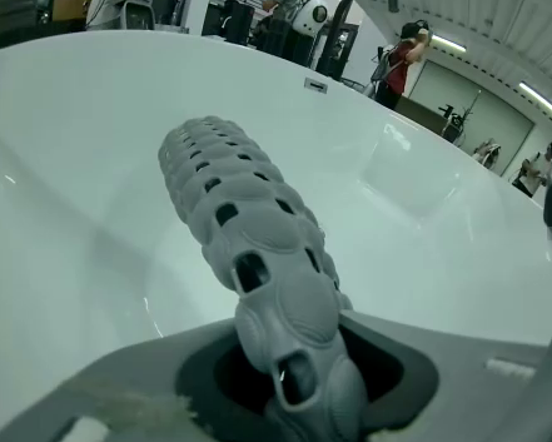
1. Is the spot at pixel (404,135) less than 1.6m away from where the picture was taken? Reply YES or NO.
YES.
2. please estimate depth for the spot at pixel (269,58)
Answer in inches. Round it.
The camera is 12in from the spot at pixel (269,58).
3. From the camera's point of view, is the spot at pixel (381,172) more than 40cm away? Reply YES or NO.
YES.
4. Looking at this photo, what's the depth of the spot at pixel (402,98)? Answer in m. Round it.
About 1.23m.
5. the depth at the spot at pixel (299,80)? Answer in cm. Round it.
39cm, roughly.
